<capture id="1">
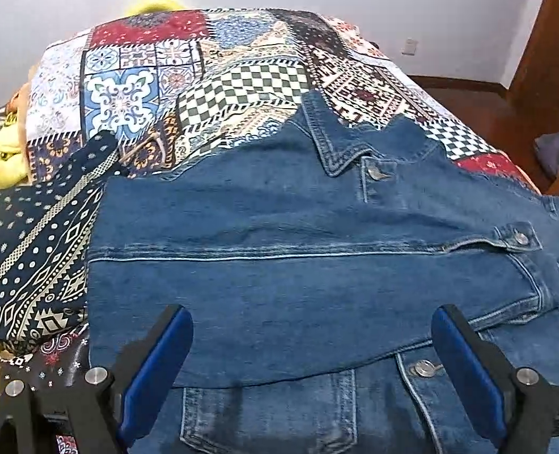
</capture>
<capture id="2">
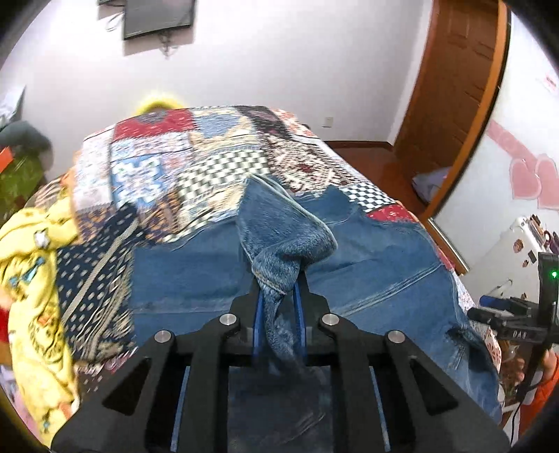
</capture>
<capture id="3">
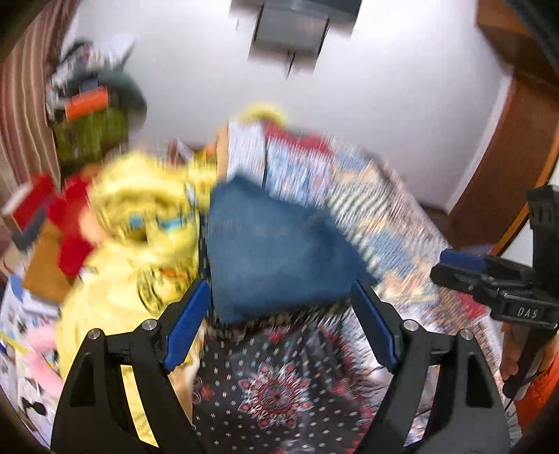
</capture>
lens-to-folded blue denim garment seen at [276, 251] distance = 31 cm.
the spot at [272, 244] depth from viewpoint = 32 cm.
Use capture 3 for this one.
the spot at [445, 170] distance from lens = 162 cm.
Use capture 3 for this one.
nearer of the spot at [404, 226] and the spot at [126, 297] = The spot at [126, 297].
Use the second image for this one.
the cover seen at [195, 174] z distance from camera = 40 cm.
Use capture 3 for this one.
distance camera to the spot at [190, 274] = 32 cm.
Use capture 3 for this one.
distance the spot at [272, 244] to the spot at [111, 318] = 28 cm.
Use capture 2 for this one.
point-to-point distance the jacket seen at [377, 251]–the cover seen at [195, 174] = 37 cm.
